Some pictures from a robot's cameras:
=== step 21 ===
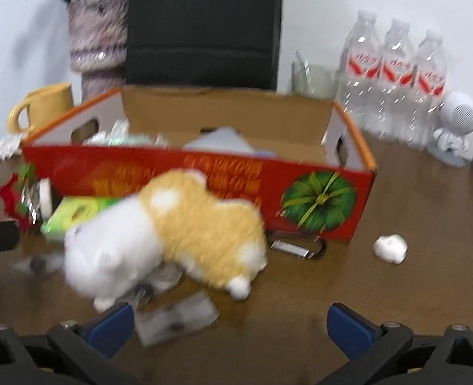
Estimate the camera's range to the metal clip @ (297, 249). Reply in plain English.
The metal clip @ (297, 249) sits 24.2 centimetres from the camera.
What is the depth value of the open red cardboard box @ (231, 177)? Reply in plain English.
From the lens, the open red cardboard box @ (231, 177) is about 23.9 centimetres away.
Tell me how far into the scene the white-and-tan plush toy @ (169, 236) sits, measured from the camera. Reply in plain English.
Along the camera's viewing axis, the white-and-tan plush toy @ (169, 236) is 19.1 centimetres out.
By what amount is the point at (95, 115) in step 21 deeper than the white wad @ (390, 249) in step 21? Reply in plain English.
Along the optical axis, the point at (95, 115) in step 21 is offset behind the white wad @ (390, 249) in step 21 by 14.4 centimetres.
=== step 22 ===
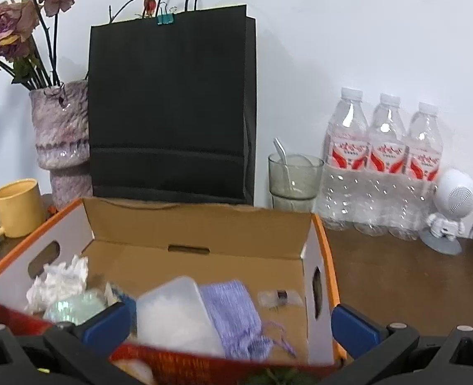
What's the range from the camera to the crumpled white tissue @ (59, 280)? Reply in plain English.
The estimated depth of the crumpled white tissue @ (59, 280) from the camera is 27.3 centimetres.
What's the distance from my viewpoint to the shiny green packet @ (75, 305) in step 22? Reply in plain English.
Along the camera's viewing axis, the shiny green packet @ (75, 305) in step 22 is 22.9 centimetres out.
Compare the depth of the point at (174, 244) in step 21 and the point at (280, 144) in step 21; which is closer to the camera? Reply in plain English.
The nearer to the camera, of the point at (174, 244) in step 21 and the point at (280, 144) in step 21, is the point at (174, 244) in step 21.
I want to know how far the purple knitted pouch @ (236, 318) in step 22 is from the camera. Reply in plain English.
The z-distance from the camera to the purple knitted pouch @ (236, 318) in step 22 is 28.5 centimetres.
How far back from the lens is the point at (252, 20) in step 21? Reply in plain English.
The depth of the point at (252, 20) in step 21 is 40.9 centimetres.
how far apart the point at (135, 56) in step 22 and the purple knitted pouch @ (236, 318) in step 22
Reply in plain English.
The segment joining the point at (135, 56) in step 22 and the purple knitted pouch @ (236, 318) in step 22 has a length of 37.1 centimetres.
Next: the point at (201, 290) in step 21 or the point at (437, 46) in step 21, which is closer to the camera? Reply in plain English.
Depth-wise, of the point at (201, 290) in step 21 and the point at (437, 46) in step 21, the nearer is the point at (201, 290) in step 21.
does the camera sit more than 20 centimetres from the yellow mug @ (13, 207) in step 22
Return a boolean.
True
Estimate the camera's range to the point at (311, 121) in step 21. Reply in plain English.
The point at (311, 121) in step 21 has a depth from the camera of 42.8 centimetres.
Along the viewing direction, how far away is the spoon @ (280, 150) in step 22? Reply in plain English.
The range from the camera to the spoon @ (280, 150) in step 22 is 51.1 centimetres.
